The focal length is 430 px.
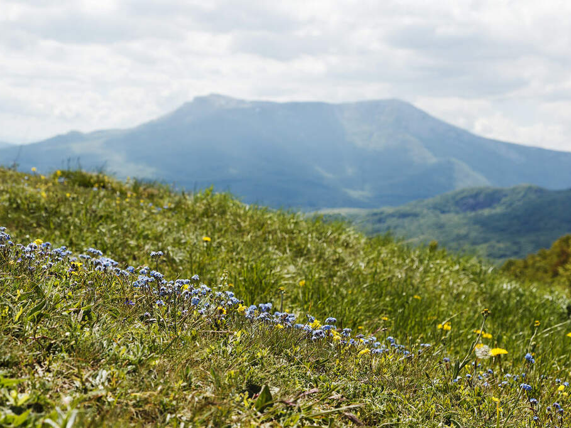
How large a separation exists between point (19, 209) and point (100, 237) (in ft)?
5.67

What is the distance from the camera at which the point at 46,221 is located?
6.56 m

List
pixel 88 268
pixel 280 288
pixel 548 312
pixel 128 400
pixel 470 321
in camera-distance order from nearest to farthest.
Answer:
pixel 128 400, pixel 88 268, pixel 280 288, pixel 470 321, pixel 548 312

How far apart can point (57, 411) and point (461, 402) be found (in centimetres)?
252

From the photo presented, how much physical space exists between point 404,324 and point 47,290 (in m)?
4.00

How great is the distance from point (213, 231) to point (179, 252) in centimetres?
149

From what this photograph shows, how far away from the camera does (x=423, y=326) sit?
17.7 ft

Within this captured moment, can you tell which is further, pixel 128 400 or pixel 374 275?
pixel 374 275

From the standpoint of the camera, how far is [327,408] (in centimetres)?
256

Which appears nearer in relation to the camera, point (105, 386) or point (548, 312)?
point (105, 386)

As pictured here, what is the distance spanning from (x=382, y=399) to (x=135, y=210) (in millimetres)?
6329

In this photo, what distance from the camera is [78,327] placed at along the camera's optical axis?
2.51 meters

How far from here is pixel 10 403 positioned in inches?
75.1

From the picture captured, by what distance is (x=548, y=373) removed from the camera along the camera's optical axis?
14.3ft

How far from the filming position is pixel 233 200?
9.91m

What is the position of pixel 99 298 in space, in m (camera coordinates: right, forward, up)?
(-1.32, 3.04, -0.60)

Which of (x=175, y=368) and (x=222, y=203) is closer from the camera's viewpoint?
(x=175, y=368)

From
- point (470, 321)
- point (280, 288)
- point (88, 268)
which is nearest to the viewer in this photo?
point (88, 268)

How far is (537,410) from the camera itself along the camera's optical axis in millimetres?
3067

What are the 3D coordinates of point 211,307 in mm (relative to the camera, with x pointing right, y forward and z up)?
(-567, 3264, -714)

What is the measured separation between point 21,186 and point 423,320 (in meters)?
7.25

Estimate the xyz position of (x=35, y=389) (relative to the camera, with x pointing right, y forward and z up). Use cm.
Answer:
(-120, 206, -84)

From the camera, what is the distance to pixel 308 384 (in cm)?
267
